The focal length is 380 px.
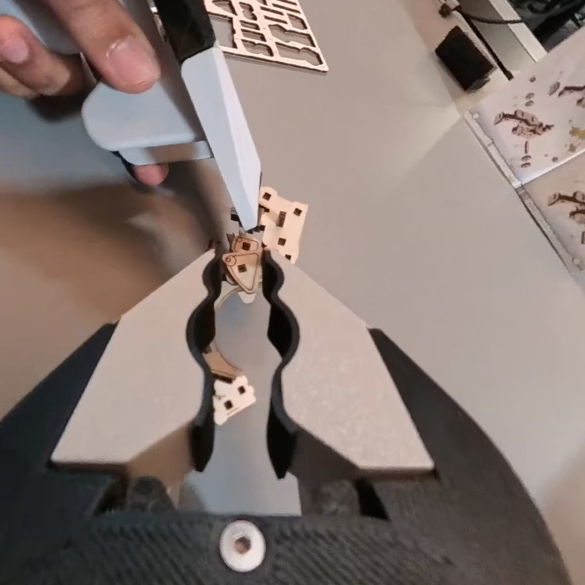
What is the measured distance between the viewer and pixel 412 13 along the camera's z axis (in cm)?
42.3

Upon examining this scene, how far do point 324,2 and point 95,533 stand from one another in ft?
1.383

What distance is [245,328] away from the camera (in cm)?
18.1

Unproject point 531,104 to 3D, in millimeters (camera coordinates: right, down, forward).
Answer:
(203, -165, 356)

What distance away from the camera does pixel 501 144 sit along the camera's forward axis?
370 millimetres

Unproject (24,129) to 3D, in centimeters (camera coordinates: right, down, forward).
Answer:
(-12.7, -7.7, 16.0)

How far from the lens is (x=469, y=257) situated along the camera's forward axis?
295 mm

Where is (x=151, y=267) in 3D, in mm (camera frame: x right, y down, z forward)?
(-67, -12, 168)

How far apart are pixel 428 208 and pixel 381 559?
0.275 meters

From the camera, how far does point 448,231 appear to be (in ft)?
0.969

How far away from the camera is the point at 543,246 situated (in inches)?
13.96

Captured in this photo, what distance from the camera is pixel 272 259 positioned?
12.5 centimetres

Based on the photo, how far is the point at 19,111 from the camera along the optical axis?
0.162 m

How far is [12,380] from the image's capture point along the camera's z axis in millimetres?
125

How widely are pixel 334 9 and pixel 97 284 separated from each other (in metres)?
0.341

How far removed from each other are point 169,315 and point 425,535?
0.226ft
